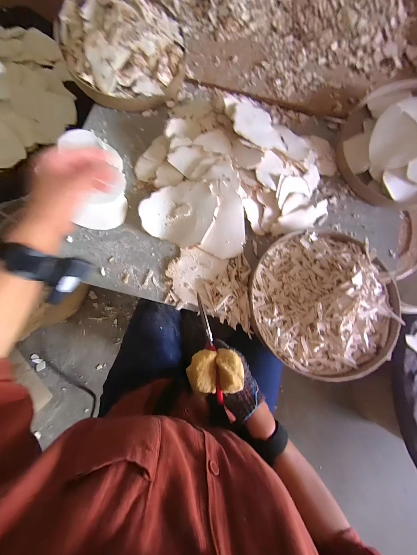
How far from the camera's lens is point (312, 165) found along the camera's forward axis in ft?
1.634

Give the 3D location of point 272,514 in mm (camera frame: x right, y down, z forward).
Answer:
(59, 220, 191)

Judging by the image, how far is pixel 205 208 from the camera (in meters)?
0.446

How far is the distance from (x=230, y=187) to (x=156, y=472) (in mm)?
462

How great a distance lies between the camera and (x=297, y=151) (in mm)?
498

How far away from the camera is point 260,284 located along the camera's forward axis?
0.444 m

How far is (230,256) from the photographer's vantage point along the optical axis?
1.484 feet

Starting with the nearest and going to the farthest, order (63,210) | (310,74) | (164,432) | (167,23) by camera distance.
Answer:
(164,432) < (63,210) < (167,23) < (310,74)

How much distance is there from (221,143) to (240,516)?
0.580 m

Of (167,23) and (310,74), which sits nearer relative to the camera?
(167,23)

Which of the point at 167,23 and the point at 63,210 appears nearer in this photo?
the point at 63,210

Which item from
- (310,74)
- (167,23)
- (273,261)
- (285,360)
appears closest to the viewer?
(285,360)

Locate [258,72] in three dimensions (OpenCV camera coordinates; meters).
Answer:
(0.134, -0.556, 0.559)

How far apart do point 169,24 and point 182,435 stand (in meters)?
0.840

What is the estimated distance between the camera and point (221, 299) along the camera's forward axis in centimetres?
42.5

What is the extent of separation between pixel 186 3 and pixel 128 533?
3.443 ft

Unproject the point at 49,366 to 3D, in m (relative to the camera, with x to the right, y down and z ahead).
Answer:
(-0.708, 0.399, 0.922)

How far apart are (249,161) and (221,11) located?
488 mm

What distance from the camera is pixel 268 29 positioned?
0.579 metres

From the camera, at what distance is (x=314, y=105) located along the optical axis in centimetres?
55.9

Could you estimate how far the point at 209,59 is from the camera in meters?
0.566
